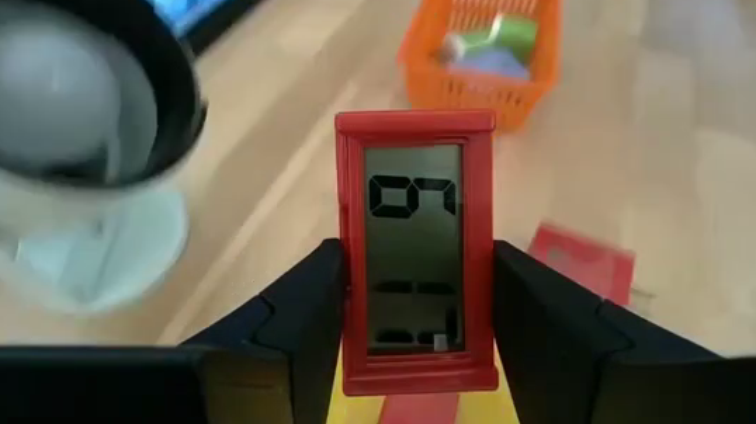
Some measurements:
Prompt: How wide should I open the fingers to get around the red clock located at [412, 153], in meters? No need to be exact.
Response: 0.03 m.

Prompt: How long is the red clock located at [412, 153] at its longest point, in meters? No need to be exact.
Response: 0.06 m.

